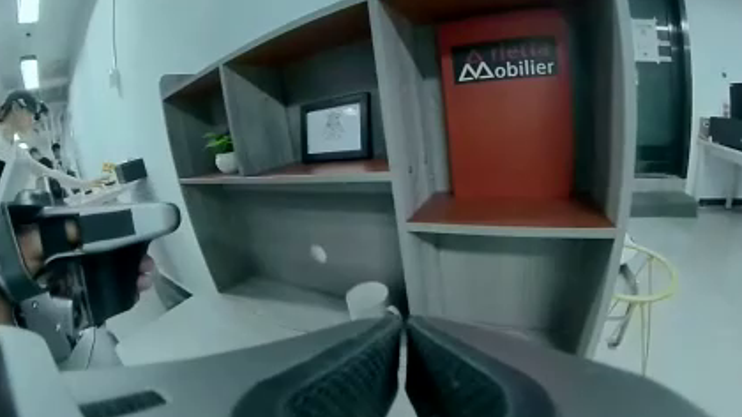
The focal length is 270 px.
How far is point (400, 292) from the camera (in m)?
0.557
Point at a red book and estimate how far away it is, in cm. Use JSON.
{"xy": [504, 112], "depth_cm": 33.4}
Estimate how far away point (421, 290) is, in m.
0.399
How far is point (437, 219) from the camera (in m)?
0.334
